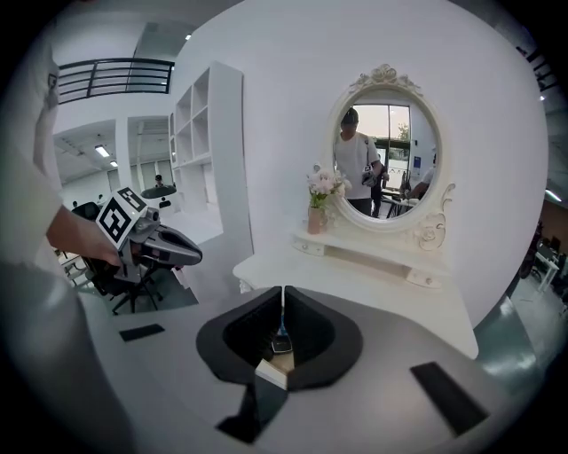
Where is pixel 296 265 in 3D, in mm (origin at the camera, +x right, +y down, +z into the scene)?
(50, 181, 570)

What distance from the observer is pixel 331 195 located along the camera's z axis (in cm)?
59.8

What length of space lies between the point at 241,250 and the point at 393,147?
3.760 ft

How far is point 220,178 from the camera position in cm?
76.4

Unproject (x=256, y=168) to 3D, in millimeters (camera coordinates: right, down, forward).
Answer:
(-188, -370, 843)

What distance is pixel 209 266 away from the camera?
2.714ft

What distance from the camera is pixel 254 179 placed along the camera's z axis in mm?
891

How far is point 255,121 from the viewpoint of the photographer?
729mm

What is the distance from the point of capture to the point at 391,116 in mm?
371

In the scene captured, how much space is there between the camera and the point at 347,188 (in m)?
0.602

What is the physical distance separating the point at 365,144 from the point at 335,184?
243mm

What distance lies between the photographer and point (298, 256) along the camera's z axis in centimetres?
62.6

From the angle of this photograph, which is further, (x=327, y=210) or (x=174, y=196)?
(x=174, y=196)

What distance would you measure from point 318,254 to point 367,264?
0.785 ft

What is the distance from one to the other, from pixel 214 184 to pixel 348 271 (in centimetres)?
85.8

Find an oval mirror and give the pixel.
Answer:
[383, 160]

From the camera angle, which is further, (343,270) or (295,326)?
(343,270)
